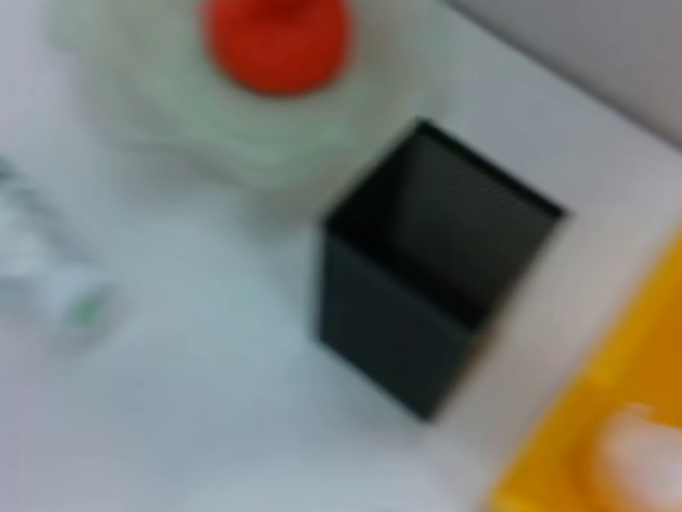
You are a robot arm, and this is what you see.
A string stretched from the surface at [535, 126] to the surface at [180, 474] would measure 292 millimeters.
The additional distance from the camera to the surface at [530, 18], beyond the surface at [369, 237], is 134 millimeters.
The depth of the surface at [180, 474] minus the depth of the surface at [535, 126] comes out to -122 millimeters.
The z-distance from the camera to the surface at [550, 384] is 363 millimeters.
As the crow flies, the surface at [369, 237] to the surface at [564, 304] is 127 millimeters.
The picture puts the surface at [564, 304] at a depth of 388 millimeters.
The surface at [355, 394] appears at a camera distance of 354 millimeters.
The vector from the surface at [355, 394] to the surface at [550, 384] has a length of 99 millimeters.
